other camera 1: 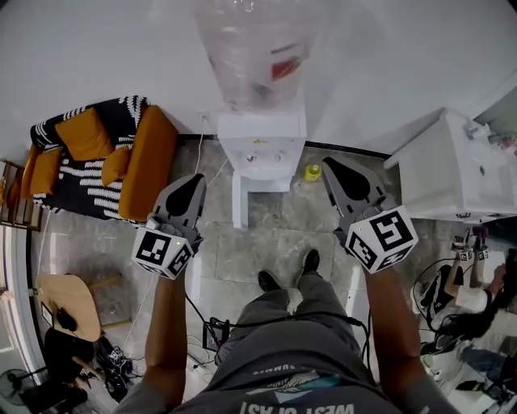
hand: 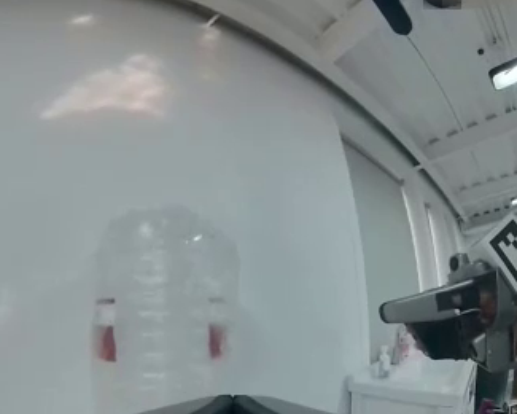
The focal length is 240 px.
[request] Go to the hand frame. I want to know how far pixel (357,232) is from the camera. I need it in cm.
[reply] 132.2 cm.
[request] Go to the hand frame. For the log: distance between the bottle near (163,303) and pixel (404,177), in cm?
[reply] 303.5 cm.
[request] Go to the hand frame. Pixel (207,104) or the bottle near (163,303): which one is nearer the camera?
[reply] The bottle near (163,303).
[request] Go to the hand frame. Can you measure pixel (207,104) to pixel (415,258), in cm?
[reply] 243.4 cm.
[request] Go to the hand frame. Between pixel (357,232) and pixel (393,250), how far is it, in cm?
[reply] 92.1 cm.
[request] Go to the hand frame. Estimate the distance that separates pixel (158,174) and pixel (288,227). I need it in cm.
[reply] 53.8 cm.
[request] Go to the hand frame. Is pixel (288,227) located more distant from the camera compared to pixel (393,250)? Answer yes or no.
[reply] No.
